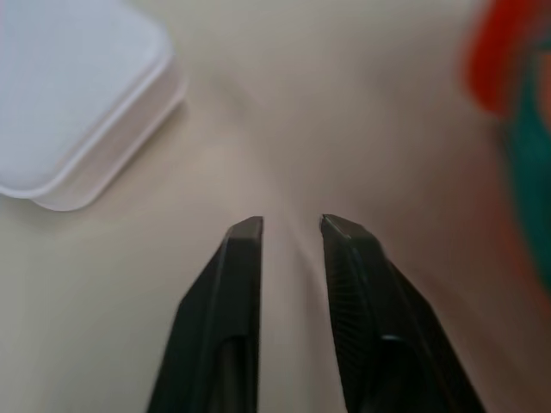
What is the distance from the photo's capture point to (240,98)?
5.78 inches

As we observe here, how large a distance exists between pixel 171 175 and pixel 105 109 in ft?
0.106

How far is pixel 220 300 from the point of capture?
62mm

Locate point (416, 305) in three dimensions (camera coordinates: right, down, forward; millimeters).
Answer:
(26, 18, 61)

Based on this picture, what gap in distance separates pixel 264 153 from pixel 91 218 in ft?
0.228

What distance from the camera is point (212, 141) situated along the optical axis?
5.43 inches

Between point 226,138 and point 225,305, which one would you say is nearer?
point 225,305

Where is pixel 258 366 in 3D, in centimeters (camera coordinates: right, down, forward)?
(-0.2, 3.1, 6.4)

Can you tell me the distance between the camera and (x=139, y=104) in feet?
0.393

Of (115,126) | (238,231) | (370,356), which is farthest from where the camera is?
(115,126)

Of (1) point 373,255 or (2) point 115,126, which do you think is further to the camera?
(2) point 115,126

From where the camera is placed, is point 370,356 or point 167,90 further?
point 167,90

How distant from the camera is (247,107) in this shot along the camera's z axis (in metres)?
0.145

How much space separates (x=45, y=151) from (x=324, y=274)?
0.099m

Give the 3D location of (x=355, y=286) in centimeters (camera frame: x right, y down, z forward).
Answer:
(1.6, 1.6, 6.5)

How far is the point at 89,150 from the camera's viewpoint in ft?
0.368

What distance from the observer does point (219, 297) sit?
63mm

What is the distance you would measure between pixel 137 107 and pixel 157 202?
0.035 m

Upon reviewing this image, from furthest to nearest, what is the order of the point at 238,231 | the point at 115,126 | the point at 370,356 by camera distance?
the point at 115,126 → the point at 238,231 → the point at 370,356

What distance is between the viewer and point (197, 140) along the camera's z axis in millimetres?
138

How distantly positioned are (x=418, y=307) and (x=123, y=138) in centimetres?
11.0

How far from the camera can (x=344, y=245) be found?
0.073 meters
